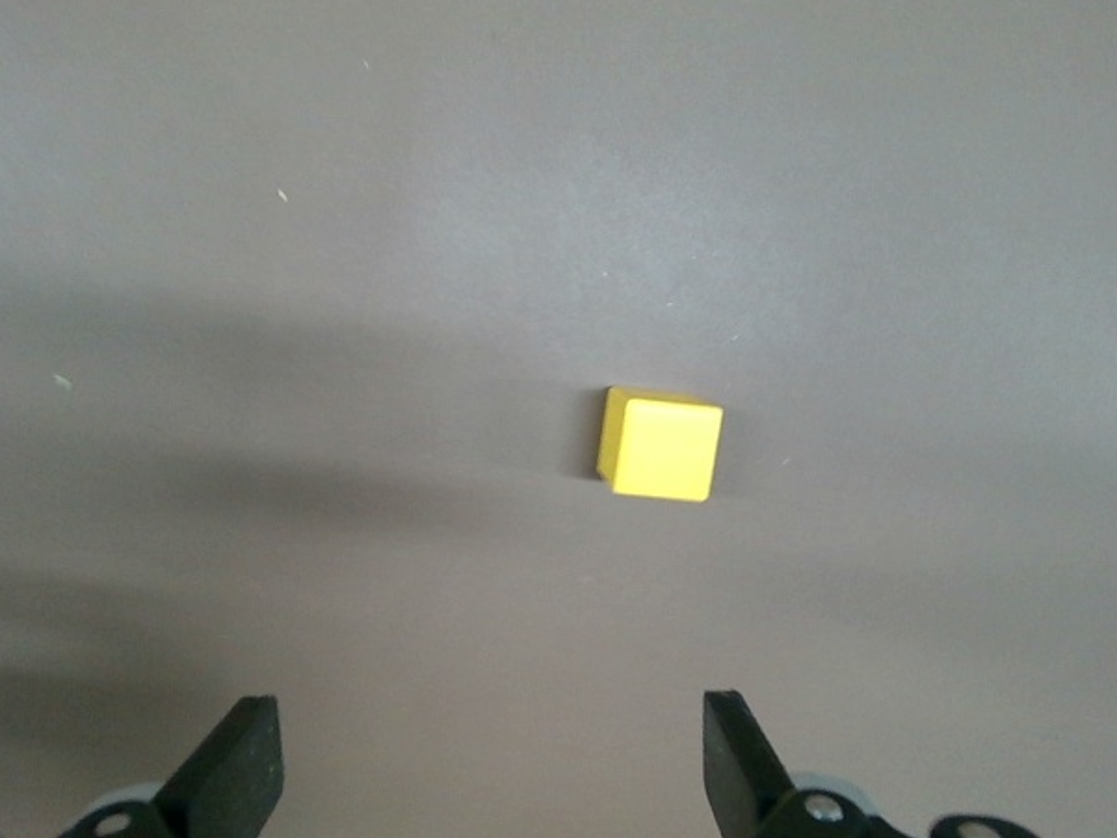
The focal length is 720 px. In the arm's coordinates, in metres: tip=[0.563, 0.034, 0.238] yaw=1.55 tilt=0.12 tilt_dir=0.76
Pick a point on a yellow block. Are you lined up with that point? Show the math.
Yellow block: pixel (660, 437)
Spot straight below the gripper: (479, 466)
Error right in the picture ≈ 0.089 m
Error up in the picture ≈ 0.024 m
Picture right, in the arm's axes = (cos(yaw), sin(yaw)) = (cos(1.55), sin(1.55)) = (0.021, 1.000)
Picture up, in the arm's axes = (-sin(yaw), cos(yaw)) = (-1.000, 0.021)
Move = error right · picture right + error up · picture up = 0.089 · (0.021, 1.000) + 0.024 · (-1.000, 0.021) = (-0.022, 0.090) m
Goal = tip + move = (0.563, 0.034) + (-0.022, 0.090) = (0.541, 0.124) m
Distance to move = √((-0.022)² + 0.090²) = 0.093 m
Lined up (within 0.02 m)? 0.093 ≥ 0.02, so no
